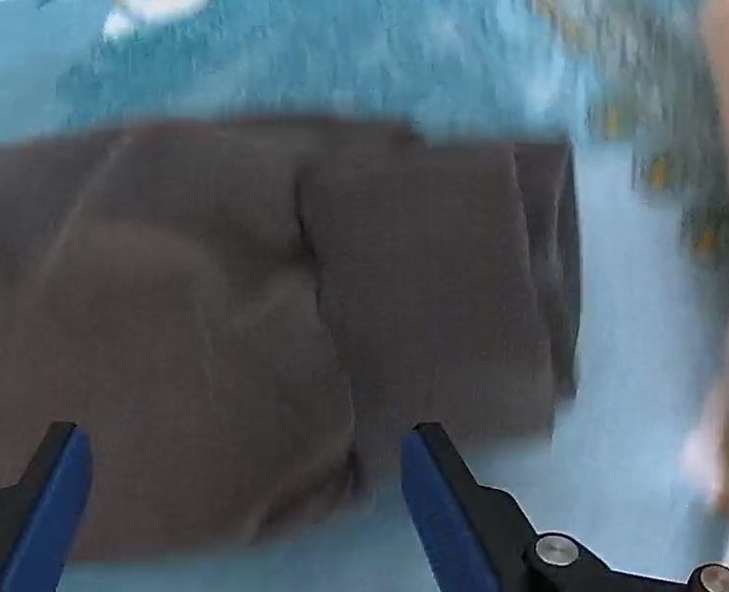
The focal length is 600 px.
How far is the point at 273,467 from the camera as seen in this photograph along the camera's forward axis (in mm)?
151

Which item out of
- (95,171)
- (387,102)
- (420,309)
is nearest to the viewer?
(420,309)

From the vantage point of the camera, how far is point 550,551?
0.079 meters

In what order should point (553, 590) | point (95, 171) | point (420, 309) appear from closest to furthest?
point (553, 590) → point (420, 309) → point (95, 171)

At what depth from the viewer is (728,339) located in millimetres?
182

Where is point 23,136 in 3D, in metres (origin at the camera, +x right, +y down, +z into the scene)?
(-0.157, -0.075, 0.239)

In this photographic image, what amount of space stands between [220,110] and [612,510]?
8.13 inches

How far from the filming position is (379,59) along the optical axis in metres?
0.217

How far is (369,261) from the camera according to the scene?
0.152 m

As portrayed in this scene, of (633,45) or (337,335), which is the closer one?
(337,335)

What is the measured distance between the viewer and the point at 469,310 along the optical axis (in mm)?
148

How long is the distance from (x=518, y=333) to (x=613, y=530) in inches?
3.46

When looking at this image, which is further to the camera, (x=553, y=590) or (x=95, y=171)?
(x=95, y=171)

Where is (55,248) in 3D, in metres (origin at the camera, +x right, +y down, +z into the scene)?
(-0.104, -0.016, 0.182)

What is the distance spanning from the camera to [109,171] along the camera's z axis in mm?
179

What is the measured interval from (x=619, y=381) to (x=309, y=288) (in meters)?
0.109

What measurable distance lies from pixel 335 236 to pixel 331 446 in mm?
54

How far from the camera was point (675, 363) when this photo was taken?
184 millimetres

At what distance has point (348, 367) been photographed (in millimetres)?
152

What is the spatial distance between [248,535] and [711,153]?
0.669 feet

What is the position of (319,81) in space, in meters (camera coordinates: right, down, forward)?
(-0.015, -0.082, 0.219)

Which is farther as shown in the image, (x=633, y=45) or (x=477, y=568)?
(x=633, y=45)

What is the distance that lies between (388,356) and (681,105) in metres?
0.153
